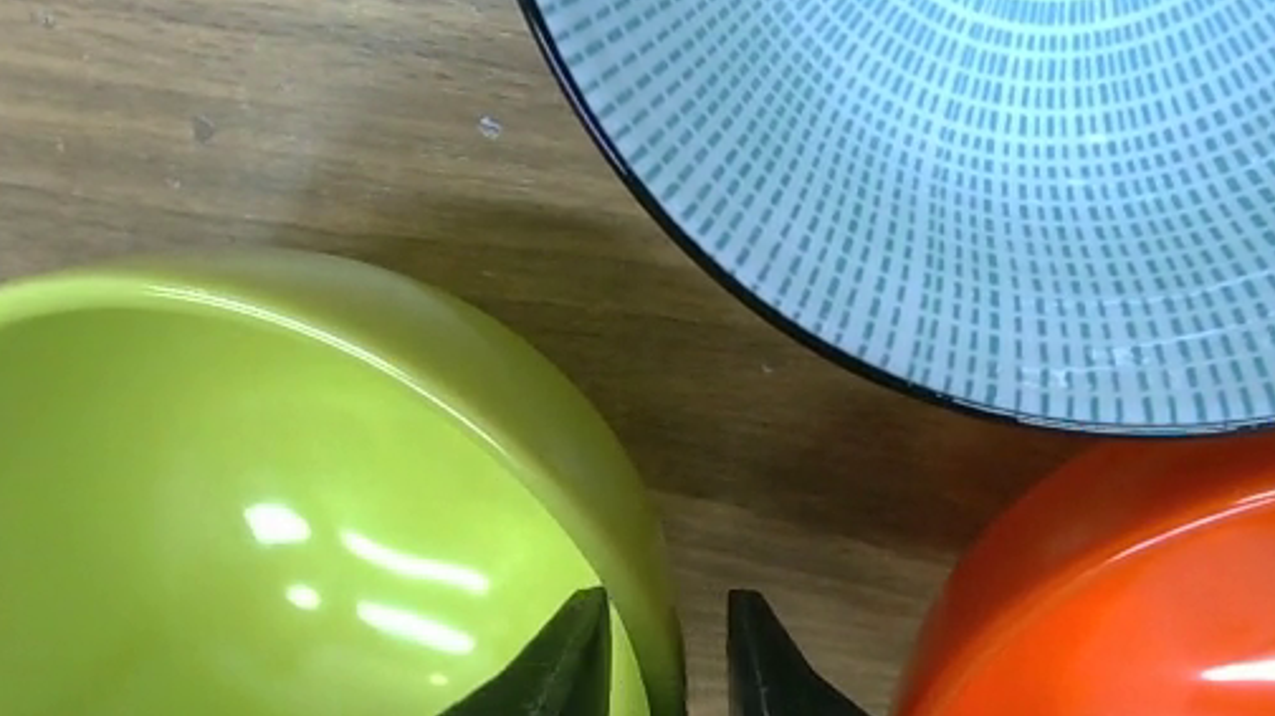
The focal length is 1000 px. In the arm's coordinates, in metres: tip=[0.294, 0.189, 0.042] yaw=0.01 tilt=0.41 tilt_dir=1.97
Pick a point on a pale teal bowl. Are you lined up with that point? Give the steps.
Pale teal bowl: at (1030, 99)
Going straight down, the gripper lands at: (697, 523)
Gap right in the picture ≈ 0.044 m
Gap up in the picture ≈ 0.073 m
Picture right, in the arm's axes = (cos(yaw), sin(yaw)) = (cos(0.01), sin(0.01)) = (1.000, 0.010)
Picture up, in the arm's axes = (-sin(yaw), cos(yaw)) = (-0.010, 1.000)
Move = gap right × picture right + gap up × picture up = 0.044 × (1.000, 0.010) + 0.073 × (-0.010, 1.000) = (0.043, 0.073) m
Target = tip + move = (0.294, 0.189) + (0.043, 0.073) = (0.337, 0.262) m
Length of the move = √(0.043² + 0.073²) = 0.085 m
Lined up (within 0.02 m)? 0.085 ≥ 0.02, so no
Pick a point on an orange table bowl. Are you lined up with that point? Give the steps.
Orange table bowl: at (1233, 631)
Going straight down, the gripper lands at: (697, 523)
Gap right in the picture ≈ 0.087 m
Gap up in the picture ≈ -0.007 m
Picture right, in the arm's axes = (cos(yaw), sin(yaw)) = (cos(0.01), sin(0.01)) = (1.000, 0.010)
Picture up, in the arm's axes = (-sin(yaw), cos(yaw)) = (-0.010, 1.000)
Move = gap right × picture right + gap up × picture up = 0.087 × (1.000, 0.010) + (-0.007) × (-0.010, 1.000) = (0.087, -0.006) m
Target = tip + move = (0.294, 0.189) + (0.087, -0.006) = (0.381, 0.183) m
Length of the move = √(0.087² + (-0.006)²) = 0.087 m
Lined up (within 0.02 m)? 0.087 ≥ 0.02, so no
